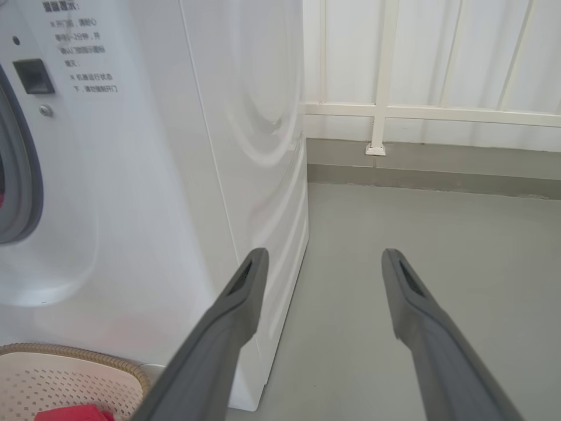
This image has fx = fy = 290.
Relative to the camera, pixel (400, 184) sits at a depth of 99.2cm.
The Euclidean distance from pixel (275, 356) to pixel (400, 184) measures 74.7cm.
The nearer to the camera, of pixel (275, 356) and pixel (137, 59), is pixel (137, 59).
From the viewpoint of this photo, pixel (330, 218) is 87.0cm away.
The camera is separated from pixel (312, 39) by 101.8cm.
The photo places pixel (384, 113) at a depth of 98.8cm.
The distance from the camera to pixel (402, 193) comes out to 97.4cm.
